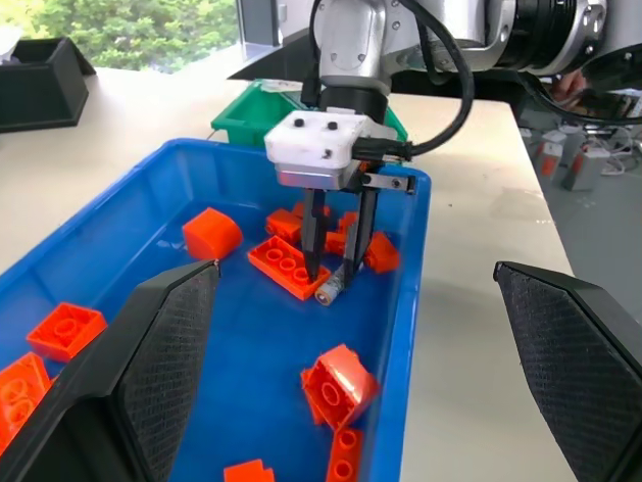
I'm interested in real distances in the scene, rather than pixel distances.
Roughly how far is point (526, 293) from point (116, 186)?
0.936ft

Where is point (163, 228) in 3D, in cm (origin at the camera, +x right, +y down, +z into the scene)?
(-13.1, -1.0, 33.8)

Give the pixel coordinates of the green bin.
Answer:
(254, 114)

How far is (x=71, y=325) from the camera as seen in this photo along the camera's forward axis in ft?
0.784

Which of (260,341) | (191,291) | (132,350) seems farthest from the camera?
(260,341)

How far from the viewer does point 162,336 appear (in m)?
0.069

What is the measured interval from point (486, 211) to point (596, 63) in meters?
0.154

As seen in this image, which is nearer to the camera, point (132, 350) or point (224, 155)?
point (132, 350)

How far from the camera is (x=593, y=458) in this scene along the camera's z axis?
63 mm

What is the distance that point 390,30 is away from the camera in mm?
238

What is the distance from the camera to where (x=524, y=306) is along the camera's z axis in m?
0.086

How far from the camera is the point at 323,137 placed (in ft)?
0.678

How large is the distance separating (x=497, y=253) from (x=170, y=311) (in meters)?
0.317

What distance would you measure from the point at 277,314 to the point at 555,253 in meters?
0.246

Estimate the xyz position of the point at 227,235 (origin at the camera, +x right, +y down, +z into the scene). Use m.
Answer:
(-0.069, -0.004, 0.299)

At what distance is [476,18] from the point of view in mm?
234

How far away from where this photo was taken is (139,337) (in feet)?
0.209

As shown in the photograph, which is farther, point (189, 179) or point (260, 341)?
point (189, 179)
